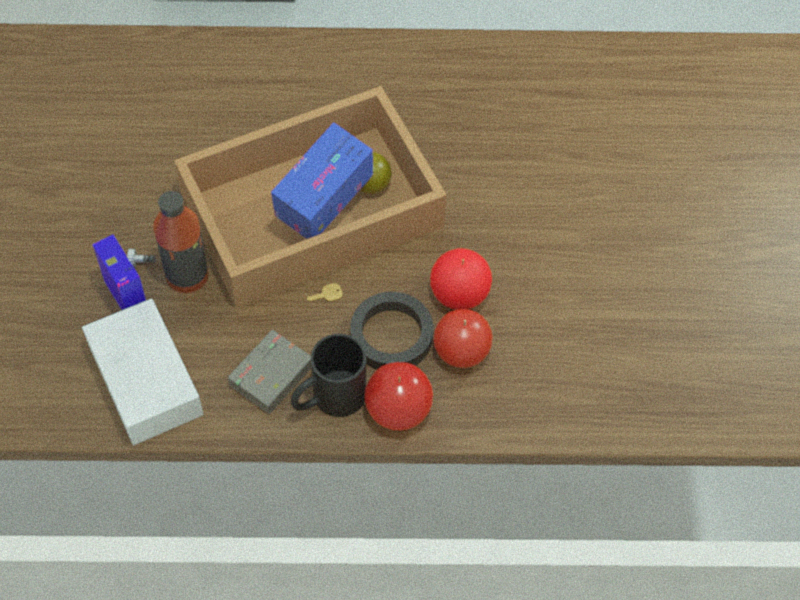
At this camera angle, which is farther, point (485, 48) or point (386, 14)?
point (386, 14)

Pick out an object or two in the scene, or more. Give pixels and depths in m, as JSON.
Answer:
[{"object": "key", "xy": [328, 293], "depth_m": 1.751}, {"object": "box", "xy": [143, 371], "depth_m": 1.634}]

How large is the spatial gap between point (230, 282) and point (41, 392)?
27.1 centimetres

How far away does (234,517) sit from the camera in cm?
252.2

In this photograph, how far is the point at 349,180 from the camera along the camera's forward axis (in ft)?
5.634

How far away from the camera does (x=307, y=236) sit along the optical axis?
1.740 m

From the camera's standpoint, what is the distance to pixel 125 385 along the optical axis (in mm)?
1624

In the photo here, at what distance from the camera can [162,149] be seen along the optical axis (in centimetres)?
187.0

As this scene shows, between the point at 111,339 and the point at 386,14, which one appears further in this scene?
the point at 386,14

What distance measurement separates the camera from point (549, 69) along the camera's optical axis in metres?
1.956

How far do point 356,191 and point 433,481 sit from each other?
0.941 metres

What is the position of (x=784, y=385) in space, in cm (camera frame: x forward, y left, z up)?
(169.6, -48.5, -10.8)

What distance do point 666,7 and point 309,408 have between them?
75.31 inches

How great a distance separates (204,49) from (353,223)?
42.6 centimetres

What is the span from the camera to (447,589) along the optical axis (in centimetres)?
109.1

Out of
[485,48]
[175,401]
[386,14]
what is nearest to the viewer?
[175,401]

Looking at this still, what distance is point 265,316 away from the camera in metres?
1.735

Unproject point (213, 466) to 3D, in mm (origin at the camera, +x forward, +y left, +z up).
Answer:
(2575, 357, -319)
